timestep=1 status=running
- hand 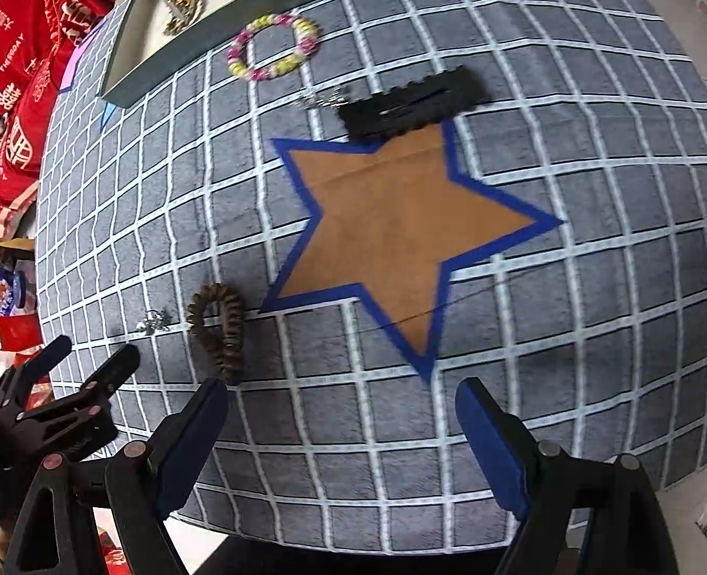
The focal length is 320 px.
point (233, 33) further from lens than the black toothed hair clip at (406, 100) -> Yes
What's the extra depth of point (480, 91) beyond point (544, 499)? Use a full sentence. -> Point (480, 91) is farther from the camera than point (544, 499) by 8.9 centimetres.
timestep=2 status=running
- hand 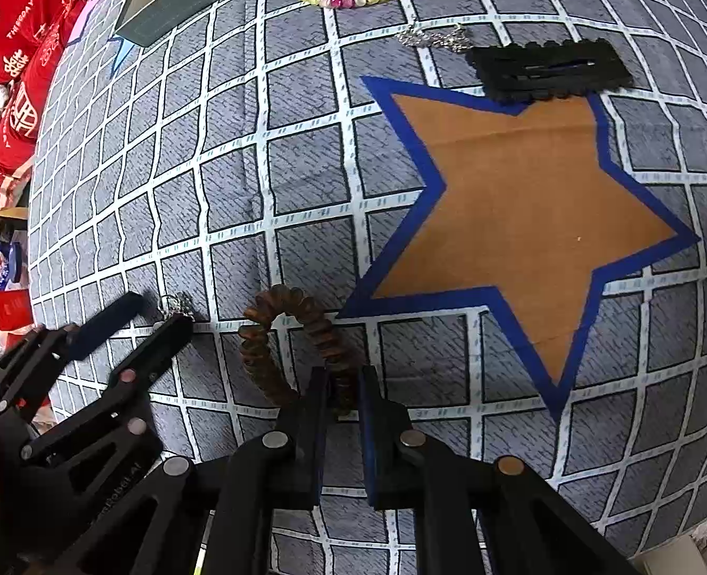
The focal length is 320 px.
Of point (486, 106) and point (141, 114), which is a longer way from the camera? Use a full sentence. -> Checking point (486, 106) against point (141, 114), the farther from the camera turns out to be point (141, 114).
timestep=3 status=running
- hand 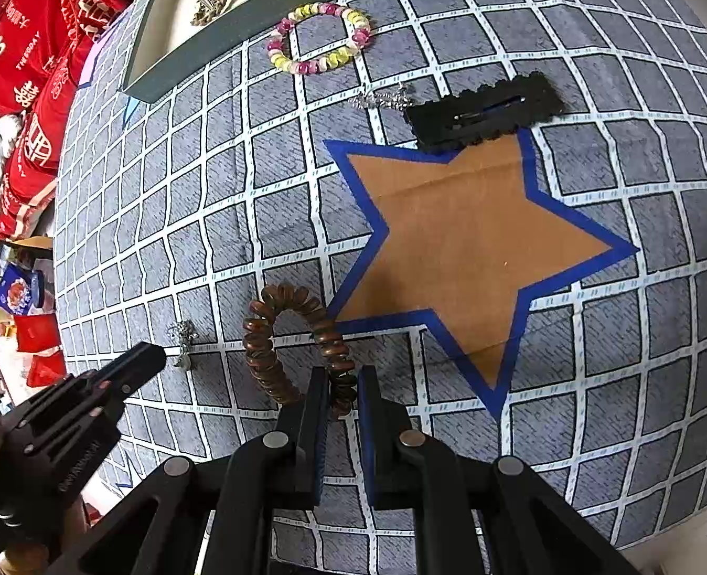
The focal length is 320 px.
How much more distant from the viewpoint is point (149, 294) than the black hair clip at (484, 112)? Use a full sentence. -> From the viewpoint, point (149, 294) is farther than the black hair clip at (484, 112) by approximately 8.2 centimetres.
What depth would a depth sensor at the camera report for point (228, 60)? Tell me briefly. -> Point (228, 60) sits 18.7 centimetres from the camera.
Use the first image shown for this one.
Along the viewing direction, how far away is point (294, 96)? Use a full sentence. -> By my estimate, point (294, 96) is 17.4 centimetres from the camera.
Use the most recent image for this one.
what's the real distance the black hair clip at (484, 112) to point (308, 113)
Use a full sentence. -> As the crow flies, the black hair clip at (484, 112) to point (308, 113) is 9.7 centimetres.
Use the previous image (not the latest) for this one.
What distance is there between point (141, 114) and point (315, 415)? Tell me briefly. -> The 3D distance between point (141, 114) and point (315, 415) comes to 21.9 centimetres.
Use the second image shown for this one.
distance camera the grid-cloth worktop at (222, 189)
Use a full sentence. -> Relative to the camera, the grid-cloth worktop at (222, 189) sits at a depth of 14.2 centimetres.
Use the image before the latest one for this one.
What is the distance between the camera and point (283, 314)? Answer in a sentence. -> The distance from the camera to point (283, 314) comes out to 13.7 centimetres.
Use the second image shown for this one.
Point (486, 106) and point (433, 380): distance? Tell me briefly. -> The distance of point (486, 106) from point (433, 380) is about 11.2 centimetres.
